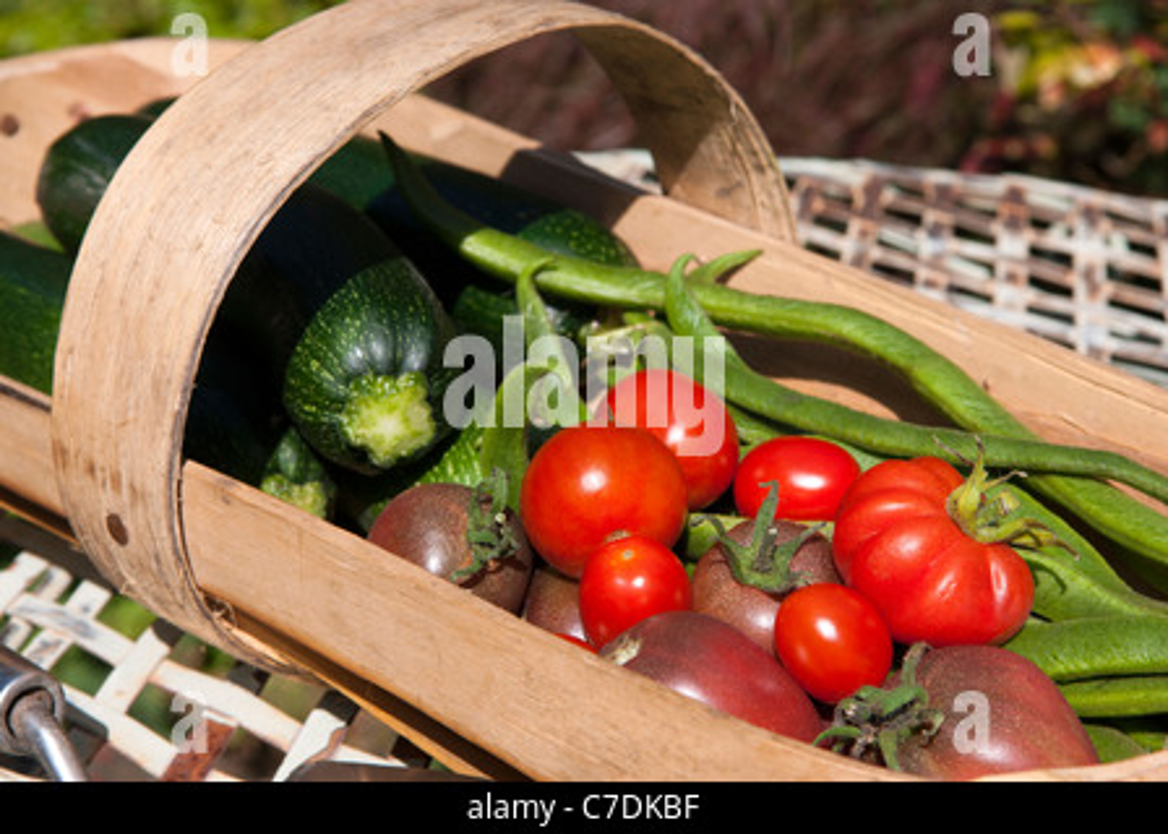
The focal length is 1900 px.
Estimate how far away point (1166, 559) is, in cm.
56.2
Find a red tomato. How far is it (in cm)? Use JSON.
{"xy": [926, 559], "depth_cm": 53.6}
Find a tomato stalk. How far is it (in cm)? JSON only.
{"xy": [885, 715], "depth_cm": 49.8}
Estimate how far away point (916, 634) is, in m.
0.545
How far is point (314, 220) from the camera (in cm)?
64.1
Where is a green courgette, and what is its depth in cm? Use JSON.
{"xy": [303, 308], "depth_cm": 61.7}
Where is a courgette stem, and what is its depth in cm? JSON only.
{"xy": [389, 418], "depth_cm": 60.5}
